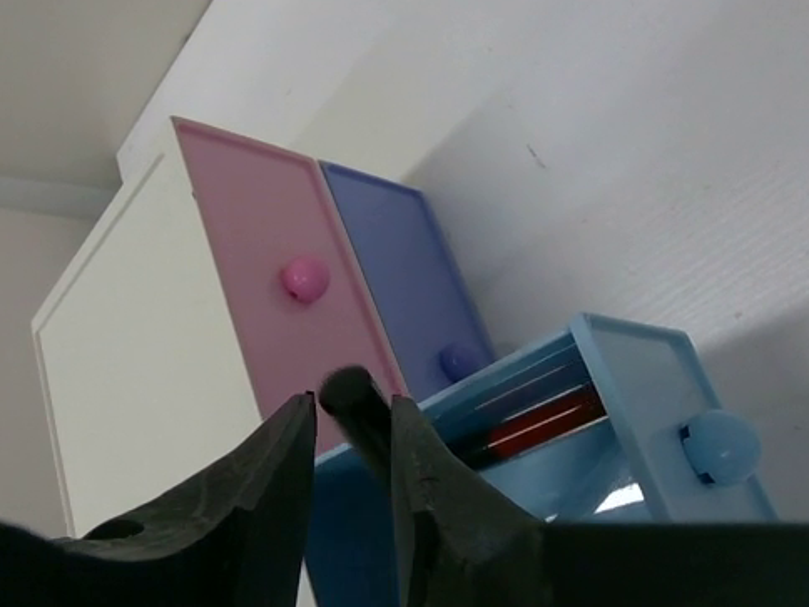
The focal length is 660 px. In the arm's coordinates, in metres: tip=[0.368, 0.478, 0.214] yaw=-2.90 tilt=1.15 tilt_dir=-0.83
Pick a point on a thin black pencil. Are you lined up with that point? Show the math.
Thin black pencil: pixel (361, 405)
Where the gripper would land, going straight down: (349, 415)
Error right in the picture: about 0.005 m
Error up in the picture: about 0.002 m
Picture right, in the arm's axes = (cos(yaw), sin(yaw)) = (cos(-2.90), sin(-2.90)) = (-0.971, -0.239)
Picture up, in the arm's axes = (-sin(yaw), cos(yaw)) = (0.239, -0.971)
Move = error right * picture right + error up * picture up = 0.005 * (-0.971, -0.239) + 0.002 * (0.239, -0.971) = (-0.004, -0.003) m
New position = tip + move = (0.368, 0.478) + (-0.004, -0.003) = (0.364, 0.475) m
Length of the move = sqrt((-0.004)^2 + (-0.003)^2) = 0.005 m
Lined up (within 0.02 m)? 0.005 < 0.02, so yes
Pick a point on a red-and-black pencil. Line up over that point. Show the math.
Red-and-black pencil: pixel (545, 425)
Where the gripper would land, going straight down: (349, 415)
Error right in the picture: about -0.010 m (measured parallel to the ground, though from here the point appears right of the landing spot)
Error up in the picture: about -0.009 m
Picture right, in the arm's axes = (cos(yaw), sin(yaw)) = (cos(-2.90), sin(-2.90)) = (-0.971, -0.239)
Picture up, in the arm's axes = (-sin(yaw), cos(yaw)) = (0.239, -0.971)
Move = error right * picture right + error up * picture up = -0.010 * (-0.971, -0.239) + (-0.009) * (0.239, -0.971) = (0.008, 0.011) m
New position = tip + move = (0.368, 0.478) + (0.008, 0.011) = (0.376, 0.489) m
Length of the move = sqrt(0.008^2 + 0.011^2) = 0.014 m
Already lined up (within 0.02 m)? 0.014 < 0.02, so yes
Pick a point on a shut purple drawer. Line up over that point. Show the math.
Shut purple drawer: pixel (412, 268)
Where the gripper would land, going straight down: (349, 415)
Error right in the picture: about -0.116 m (measured parallel to the ground, though from here the point appears right of the landing spot)
Error up in the picture: about 0.061 m
Picture right, in the arm's axes = (cos(yaw), sin(yaw)) = (cos(-2.90), sin(-2.90)) = (-0.971, -0.239)
Picture up, in the arm's axes = (-sin(yaw), cos(yaw)) = (0.239, -0.971)
Move = error right * picture right + error up * picture up = -0.116 * (-0.971, -0.239) + 0.061 * (0.239, -0.971) = (0.127, -0.032) m
New position = tip + move = (0.368, 0.478) + (0.127, -0.032) = (0.495, 0.446) m
Length of the move = sqrt(0.127^2 + (-0.032)^2) = 0.131 m
Already lined up (within 0.02 m)? 0.131 >= 0.02, so no
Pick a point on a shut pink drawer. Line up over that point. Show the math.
Shut pink drawer: pixel (269, 293)
Where the gripper would land, going straight down: (349, 415)
Error right in the picture: about -0.097 m
Error up in the picture: about 0.039 m
Picture right, in the arm's axes = (cos(yaw), sin(yaw)) = (cos(-2.90), sin(-2.90)) = (-0.971, -0.239)
Picture up, in the arm's axes = (-sin(yaw), cos(yaw)) = (0.239, -0.971)
Move = error right * picture right + error up * picture up = -0.097 * (-0.971, -0.239) + 0.039 * (0.239, -0.971) = (0.104, -0.015) m
New position = tip + move = (0.368, 0.478) + (0.104, -0.015) = (0.472, 0.463) m
Length of the move = sqrt(0.104^2 + (-0.015)^2) = 0.105 m
Already lined up (within 0.02 m)? 0.105 >= 0.02, so no
